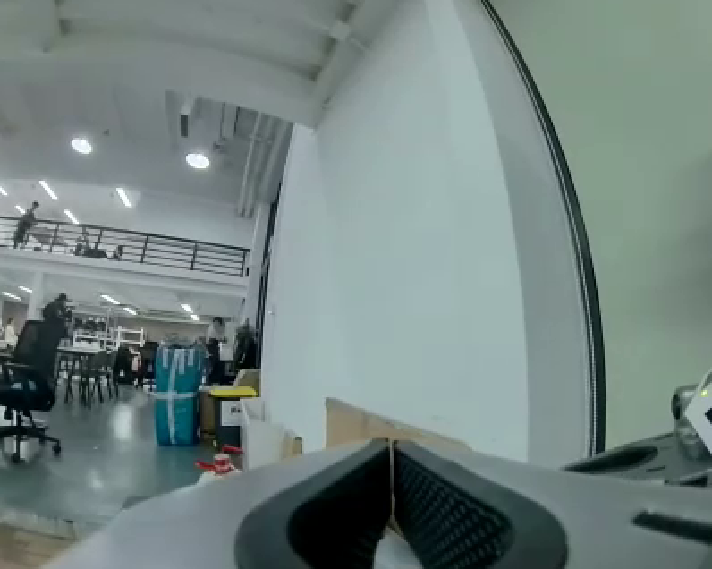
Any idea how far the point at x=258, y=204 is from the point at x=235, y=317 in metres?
2.79 m

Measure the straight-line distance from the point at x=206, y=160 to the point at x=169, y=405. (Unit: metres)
5.06 m

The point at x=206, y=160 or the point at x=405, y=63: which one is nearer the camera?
the point at x=405, y=63

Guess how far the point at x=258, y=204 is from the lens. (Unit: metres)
6.57 m

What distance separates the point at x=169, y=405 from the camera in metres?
2.01 m

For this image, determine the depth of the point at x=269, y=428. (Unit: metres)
1.24 m

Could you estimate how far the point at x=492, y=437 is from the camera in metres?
0.29 m

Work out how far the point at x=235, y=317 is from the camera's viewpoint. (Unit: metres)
5.89 m

